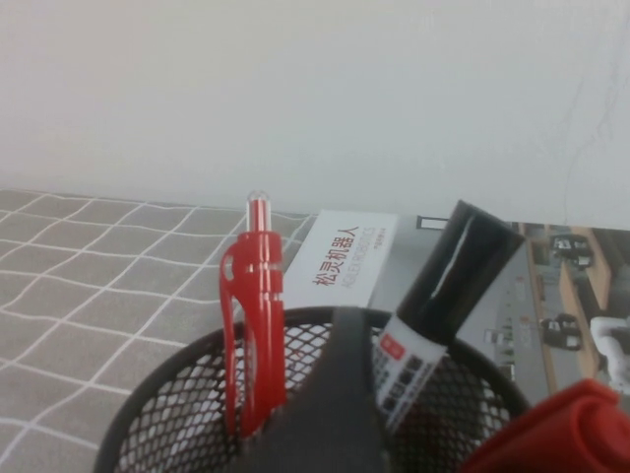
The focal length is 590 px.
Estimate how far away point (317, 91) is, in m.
0.415
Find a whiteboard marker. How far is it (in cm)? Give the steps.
Location: (477, 243)
Edges: (404, 298), (456, 333)
Span in pixels = sqrt((456 - 404)**2 + (333 - 298)**2) = 63 px
True span ~ 1.4 cm
Distance from the camera = focal length * true span / span in pixels = 590 * 1.4 / 63 = 13.1 cm
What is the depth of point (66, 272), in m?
0.398
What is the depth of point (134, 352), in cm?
31.5
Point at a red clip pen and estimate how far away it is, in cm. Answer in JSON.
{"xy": [254, 285], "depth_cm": 15.2}
